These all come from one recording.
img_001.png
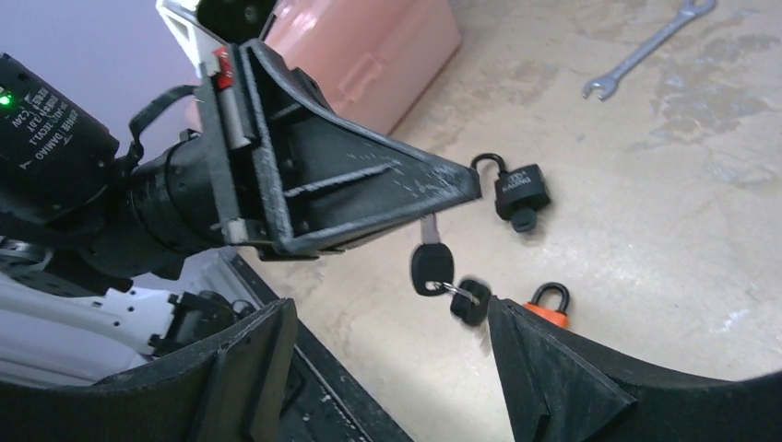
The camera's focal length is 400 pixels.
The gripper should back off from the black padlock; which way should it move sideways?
left
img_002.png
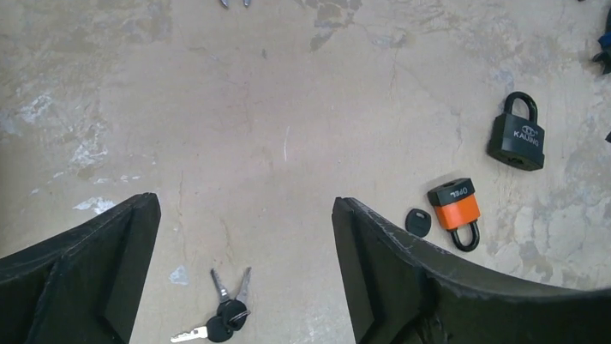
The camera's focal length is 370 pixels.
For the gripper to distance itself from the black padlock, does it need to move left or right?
left
